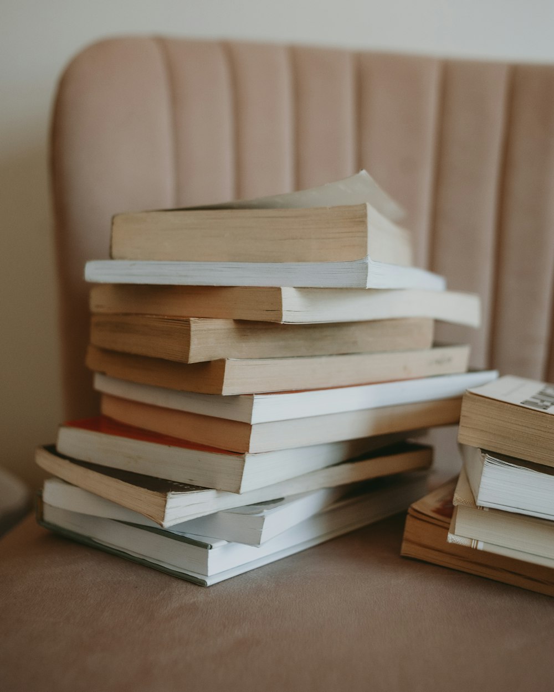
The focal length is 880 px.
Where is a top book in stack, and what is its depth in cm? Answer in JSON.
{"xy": [271, 243], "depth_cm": 50.8}
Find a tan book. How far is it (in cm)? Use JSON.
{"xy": [213, 501], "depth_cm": 47.9}
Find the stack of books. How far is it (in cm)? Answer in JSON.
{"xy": [255, 382], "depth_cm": 49.2}
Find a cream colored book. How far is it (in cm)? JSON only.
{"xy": [296, 401], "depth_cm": 49.7}
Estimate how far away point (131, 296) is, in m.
0.550
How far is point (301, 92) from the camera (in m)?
0.746
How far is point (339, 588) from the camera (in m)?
0.483
